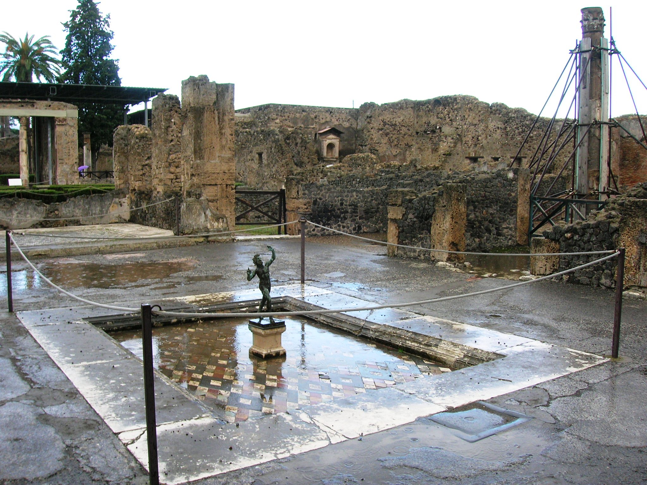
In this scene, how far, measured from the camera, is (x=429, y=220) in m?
10.9

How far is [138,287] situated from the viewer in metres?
8.07

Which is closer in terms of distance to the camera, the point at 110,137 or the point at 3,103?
the point at 3,103

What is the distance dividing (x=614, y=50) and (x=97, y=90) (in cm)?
2238

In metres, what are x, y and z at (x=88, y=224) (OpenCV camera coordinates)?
(-6.62, -0.50, 16.41)

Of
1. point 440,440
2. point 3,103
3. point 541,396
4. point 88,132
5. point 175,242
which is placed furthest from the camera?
point 88,132

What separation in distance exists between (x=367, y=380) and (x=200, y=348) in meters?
1.85

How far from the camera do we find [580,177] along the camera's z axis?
12469 mm

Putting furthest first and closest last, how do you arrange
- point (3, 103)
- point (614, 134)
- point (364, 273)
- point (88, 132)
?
point (88, 132), point (3, 103), point (614, 134), point (364, 273)

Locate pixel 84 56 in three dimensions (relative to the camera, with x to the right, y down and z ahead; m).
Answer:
(-16.39, -12.75, 39.94)

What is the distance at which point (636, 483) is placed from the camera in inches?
115

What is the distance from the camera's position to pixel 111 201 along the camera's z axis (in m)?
17.1

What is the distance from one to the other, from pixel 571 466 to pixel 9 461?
297cm

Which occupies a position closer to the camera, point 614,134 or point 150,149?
point 150,149

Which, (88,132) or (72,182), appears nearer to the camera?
(72,182)

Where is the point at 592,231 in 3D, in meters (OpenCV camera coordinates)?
(3.80, -0.15, 8.23)

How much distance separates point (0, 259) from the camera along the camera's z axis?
10.2m

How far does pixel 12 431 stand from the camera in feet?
11.3

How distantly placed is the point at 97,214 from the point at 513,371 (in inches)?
584

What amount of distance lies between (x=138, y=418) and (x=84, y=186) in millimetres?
18888

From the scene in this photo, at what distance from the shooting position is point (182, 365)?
17.6 ft

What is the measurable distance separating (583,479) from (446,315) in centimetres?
367

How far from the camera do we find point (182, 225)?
13055 millimetres
